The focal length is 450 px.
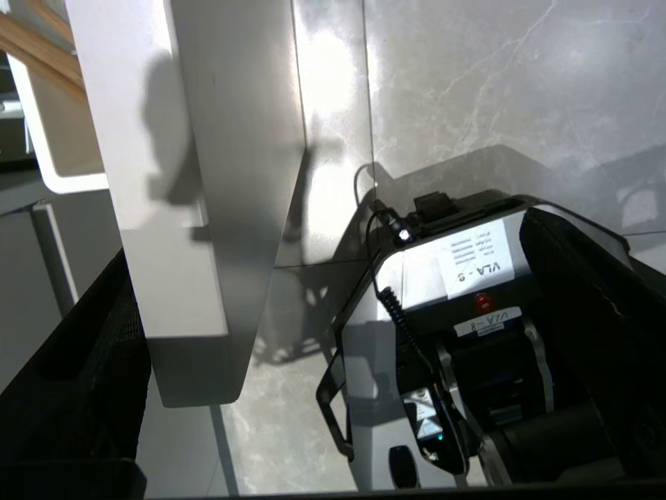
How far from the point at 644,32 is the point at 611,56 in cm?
6.1

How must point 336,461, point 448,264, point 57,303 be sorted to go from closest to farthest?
point 57,303 < point 448,264 < point 336,461

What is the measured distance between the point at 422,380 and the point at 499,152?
1.472ft

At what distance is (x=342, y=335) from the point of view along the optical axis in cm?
70.8

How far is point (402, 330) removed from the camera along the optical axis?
687 millimetres

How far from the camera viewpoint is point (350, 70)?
81.6 centimetres

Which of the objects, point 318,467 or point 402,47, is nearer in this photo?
point 402,47

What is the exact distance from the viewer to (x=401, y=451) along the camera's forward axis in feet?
2.543

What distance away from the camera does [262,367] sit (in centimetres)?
99.9

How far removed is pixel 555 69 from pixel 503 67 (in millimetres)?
93

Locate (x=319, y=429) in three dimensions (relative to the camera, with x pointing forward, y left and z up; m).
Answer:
(1.057, 0.035, -0.424)

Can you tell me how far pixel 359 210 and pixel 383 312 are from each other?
27.9 cm

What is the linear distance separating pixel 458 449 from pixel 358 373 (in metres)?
0.263

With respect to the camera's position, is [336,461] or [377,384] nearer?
[377,384]

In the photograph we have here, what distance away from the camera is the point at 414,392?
769 millimetres

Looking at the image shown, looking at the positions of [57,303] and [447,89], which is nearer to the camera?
[57,303]

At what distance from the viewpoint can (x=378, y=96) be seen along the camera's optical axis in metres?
0.833

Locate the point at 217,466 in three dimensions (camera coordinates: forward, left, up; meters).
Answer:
(0.972, 0.257, -0.478)

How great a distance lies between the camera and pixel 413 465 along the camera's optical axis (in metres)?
0.783

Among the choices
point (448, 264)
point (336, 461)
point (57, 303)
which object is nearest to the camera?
point (57, 303)

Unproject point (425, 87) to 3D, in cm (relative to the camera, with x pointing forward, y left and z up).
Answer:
(83.0, -16.5, 29.4)

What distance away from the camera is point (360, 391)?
0.731 m

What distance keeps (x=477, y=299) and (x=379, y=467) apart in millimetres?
348
